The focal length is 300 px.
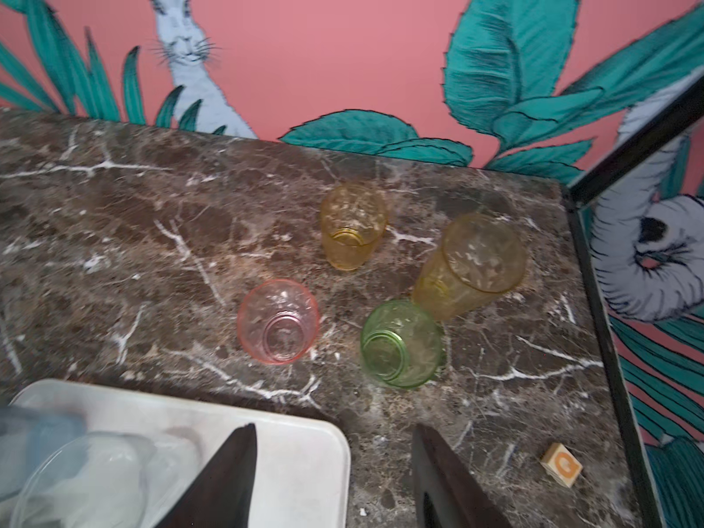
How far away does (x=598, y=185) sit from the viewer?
54.1 centimetres

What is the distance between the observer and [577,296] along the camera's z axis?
45.9cm

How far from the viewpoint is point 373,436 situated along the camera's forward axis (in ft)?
1.14

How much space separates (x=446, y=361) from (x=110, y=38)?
61.0 centimetres

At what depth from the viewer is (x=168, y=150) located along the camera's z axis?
0.47 metres

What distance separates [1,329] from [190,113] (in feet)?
1.25

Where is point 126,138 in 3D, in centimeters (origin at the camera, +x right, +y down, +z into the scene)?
(-37.2, -19.3, 47.0)

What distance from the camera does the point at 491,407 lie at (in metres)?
0.38

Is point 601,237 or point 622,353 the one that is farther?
point 601,237

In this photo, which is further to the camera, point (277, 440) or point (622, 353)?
point (622, 353)

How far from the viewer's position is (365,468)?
13.08 inches

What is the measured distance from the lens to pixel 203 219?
0.43 meters

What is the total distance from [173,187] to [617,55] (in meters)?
0.62

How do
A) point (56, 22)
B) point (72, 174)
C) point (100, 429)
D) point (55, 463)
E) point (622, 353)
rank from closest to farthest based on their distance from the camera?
1. point (55, 463)
2. point (100, 429)
3. point (56, 22)
4. point (72, 174)
5. point (622, 353)

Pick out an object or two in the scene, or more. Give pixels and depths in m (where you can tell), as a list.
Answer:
- tall amber glass [468,264]
- short pink glass [279,322]
- short green glass [400,343]
- orange letter [562,463]: 0.350 m
- short yellow glass [352,226]

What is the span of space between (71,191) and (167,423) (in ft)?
1.18

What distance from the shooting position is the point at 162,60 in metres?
0.41

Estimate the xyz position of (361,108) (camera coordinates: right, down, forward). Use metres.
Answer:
(0.012, -0.224, 0.469)
